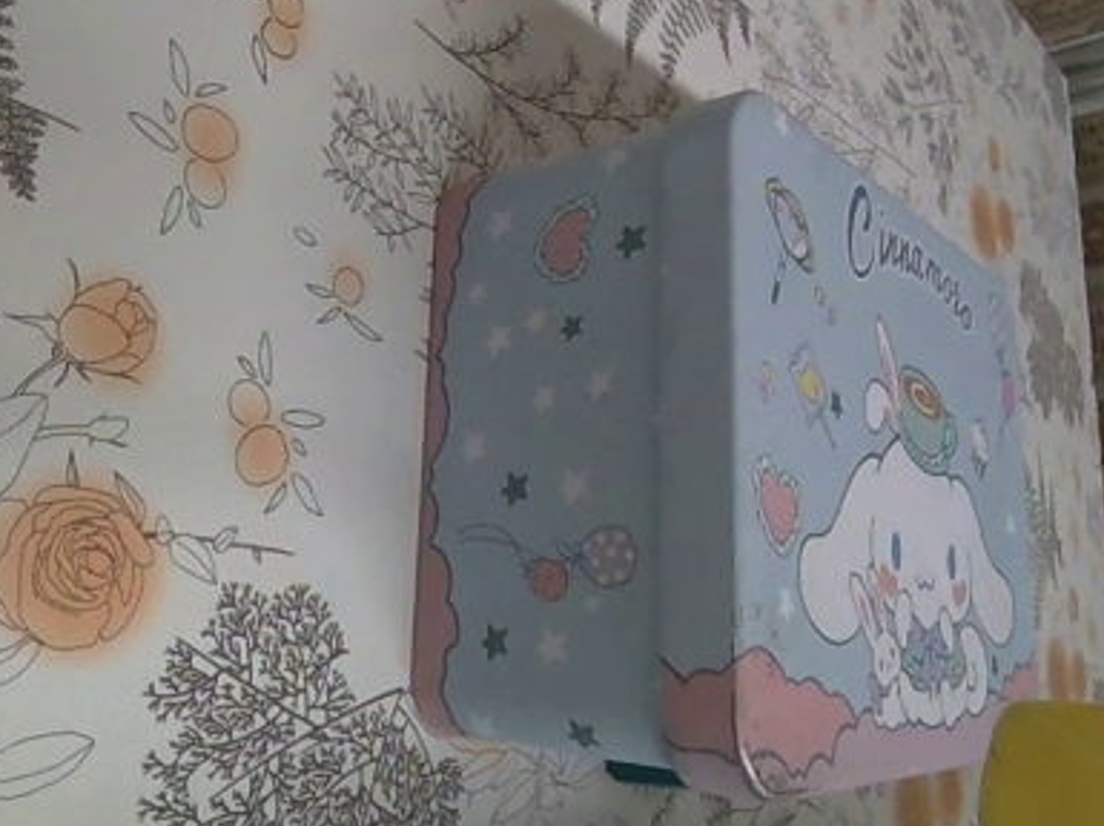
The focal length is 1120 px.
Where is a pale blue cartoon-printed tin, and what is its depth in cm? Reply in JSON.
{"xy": [724, 506], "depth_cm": 18.9}
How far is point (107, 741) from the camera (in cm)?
18.0
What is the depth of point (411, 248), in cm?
24.8
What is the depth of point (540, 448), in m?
0.220
